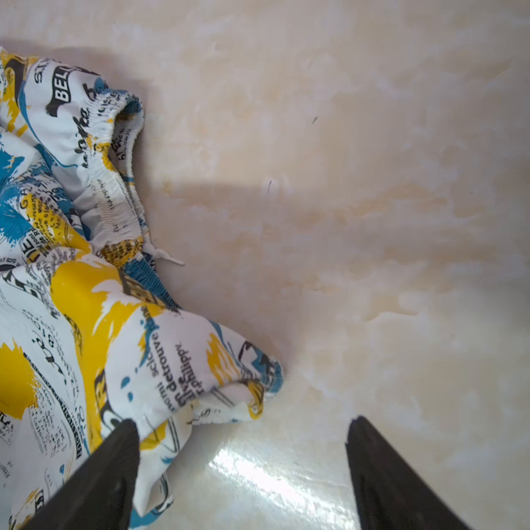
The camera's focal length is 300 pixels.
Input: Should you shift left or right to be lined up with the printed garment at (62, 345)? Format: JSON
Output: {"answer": "left"}
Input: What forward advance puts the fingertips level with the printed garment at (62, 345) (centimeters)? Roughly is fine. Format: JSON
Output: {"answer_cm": 9}
